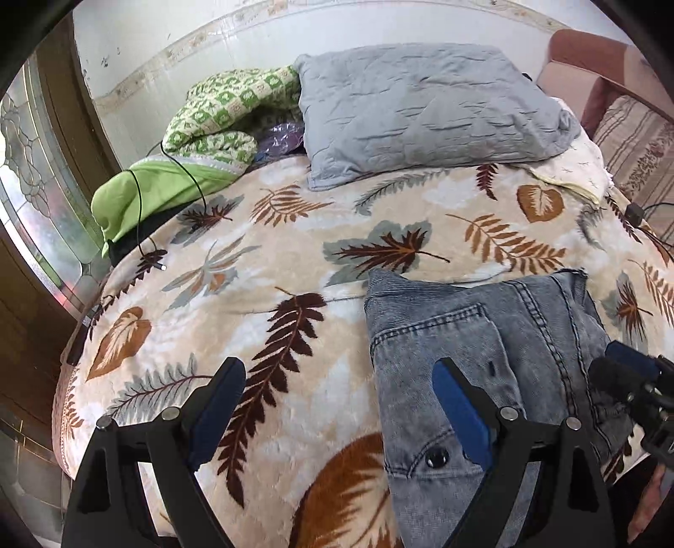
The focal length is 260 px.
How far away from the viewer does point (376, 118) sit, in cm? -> It's about 39.6 centimeters away.
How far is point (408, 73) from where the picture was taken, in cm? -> 38.9 centimeters from the camera.
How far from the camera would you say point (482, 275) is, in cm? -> 25.6 centimeters or so.
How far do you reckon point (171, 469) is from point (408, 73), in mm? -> Roughly 645 millimeters in a straight line.
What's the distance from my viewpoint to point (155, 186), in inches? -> Somewhere near 16.3 inches.
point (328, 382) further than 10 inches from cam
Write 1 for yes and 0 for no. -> 0
